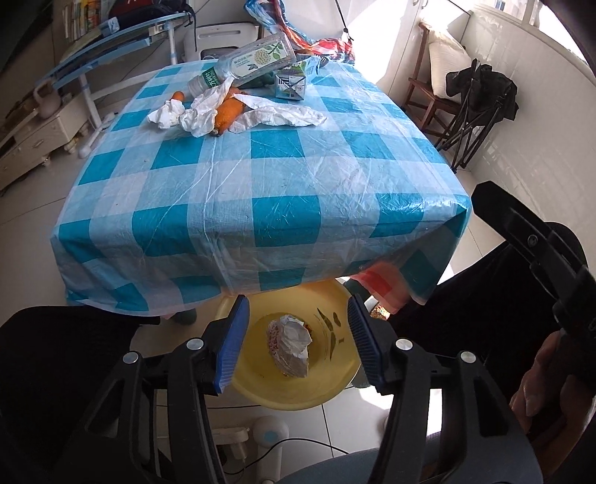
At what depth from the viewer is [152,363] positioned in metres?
0.07

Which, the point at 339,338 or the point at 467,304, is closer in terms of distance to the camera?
the point at 467,304

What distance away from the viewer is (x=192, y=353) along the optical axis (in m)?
0.07

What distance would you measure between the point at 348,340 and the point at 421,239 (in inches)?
7.78

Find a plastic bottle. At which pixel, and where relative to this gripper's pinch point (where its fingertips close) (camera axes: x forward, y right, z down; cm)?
[249, 61], offset (10.6, -6.4, -28.0)

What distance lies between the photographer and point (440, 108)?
0.89 metres

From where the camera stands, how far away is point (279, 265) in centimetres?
24.3

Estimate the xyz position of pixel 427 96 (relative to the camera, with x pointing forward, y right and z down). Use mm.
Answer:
(902, 702, -784)

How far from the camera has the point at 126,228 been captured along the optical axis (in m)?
0.16

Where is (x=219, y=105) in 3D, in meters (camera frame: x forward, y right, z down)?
(0.239, -0.097, -0.171)

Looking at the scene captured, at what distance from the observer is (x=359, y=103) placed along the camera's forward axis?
1.029 ft

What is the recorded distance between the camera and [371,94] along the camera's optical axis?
0.35 metres

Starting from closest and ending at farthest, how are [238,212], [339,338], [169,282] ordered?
[238,212] → [169,282] → [339,338]

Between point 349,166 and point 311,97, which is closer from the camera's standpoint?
point 349,166

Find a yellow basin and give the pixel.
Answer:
[260,394]

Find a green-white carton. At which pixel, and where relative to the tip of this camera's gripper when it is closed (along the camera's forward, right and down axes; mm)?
(292, 82), offset (137, -5, -259)

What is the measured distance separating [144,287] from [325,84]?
17.25 inches

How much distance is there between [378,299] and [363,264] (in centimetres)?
16.4

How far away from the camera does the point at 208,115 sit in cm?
19.2

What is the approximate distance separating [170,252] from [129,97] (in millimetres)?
1556

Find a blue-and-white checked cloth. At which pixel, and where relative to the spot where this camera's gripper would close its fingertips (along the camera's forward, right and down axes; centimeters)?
(260, 178), offset (6.7, -3.1, -9.1)
